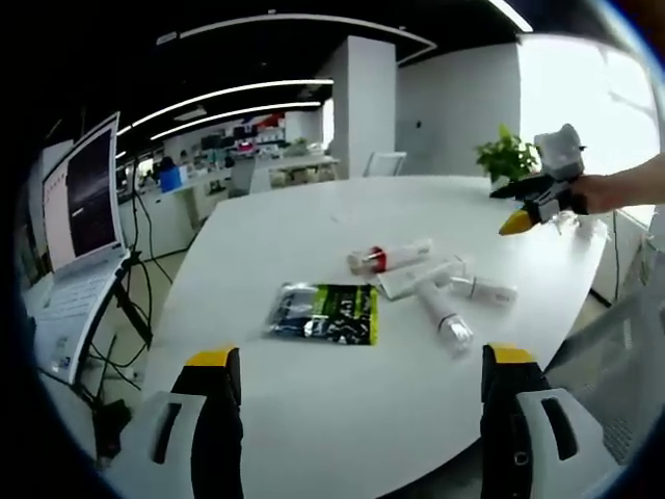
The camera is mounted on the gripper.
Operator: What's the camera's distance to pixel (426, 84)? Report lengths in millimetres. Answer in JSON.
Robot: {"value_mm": 2404}
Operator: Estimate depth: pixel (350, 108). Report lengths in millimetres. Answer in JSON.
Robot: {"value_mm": 2292}
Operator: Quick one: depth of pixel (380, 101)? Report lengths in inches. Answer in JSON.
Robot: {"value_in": 92.9}
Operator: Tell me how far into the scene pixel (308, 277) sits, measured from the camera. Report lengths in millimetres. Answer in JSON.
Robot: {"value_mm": 389}
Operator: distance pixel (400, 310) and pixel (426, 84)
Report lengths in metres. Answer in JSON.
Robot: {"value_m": 3.494}
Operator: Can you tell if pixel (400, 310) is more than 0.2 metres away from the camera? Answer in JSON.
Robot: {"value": true}
